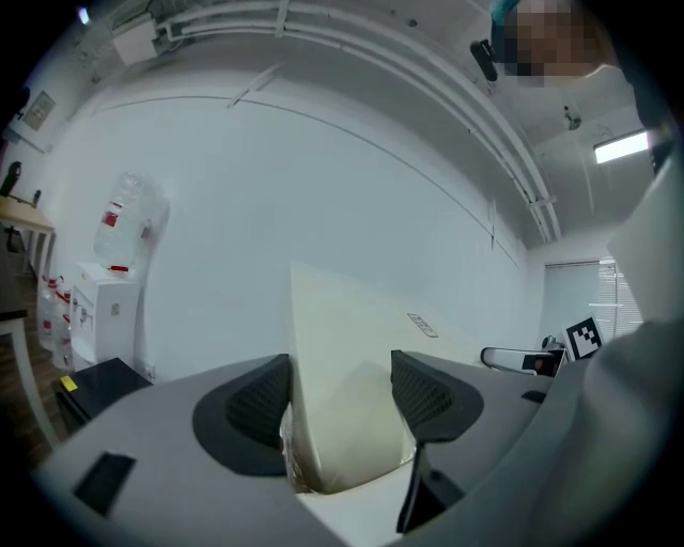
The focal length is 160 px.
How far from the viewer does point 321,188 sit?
80.9cm

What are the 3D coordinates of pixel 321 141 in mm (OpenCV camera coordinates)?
(-128, -812, 820)

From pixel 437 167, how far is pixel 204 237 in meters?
1.698

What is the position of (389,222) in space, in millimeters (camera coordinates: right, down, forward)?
(282, -304, 912)

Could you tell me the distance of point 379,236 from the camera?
889mm

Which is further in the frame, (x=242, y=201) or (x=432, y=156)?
(x=432, y=156)

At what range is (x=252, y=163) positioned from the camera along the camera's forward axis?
710mm

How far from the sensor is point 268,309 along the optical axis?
0.713 metres

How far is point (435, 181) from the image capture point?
1.062m

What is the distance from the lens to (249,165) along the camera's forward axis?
0.705 m

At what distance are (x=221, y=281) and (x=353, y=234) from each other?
2.295 feet

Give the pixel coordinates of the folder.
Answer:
(353, 343)

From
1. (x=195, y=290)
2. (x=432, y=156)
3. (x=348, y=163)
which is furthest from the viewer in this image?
(x=432, y=156)

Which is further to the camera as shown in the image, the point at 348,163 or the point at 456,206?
the point at 456,206

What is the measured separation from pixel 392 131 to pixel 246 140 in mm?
1049

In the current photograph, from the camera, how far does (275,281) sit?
0.728m

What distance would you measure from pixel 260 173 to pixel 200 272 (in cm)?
59.1

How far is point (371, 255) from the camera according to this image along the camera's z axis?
0.868 m
